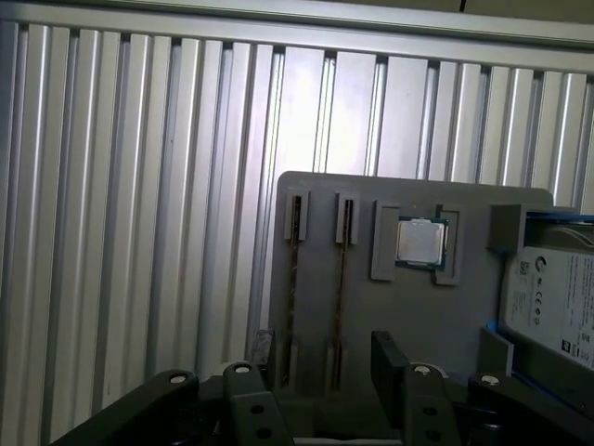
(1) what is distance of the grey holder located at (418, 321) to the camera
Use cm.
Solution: 27.4 cm.
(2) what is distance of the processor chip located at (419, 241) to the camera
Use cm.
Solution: 26.3 cm.
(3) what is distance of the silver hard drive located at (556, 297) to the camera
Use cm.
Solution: 21.2 cm.
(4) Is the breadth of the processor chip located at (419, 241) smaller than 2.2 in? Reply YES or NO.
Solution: YES.
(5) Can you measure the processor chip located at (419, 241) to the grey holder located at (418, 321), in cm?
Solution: 6.1 cm.
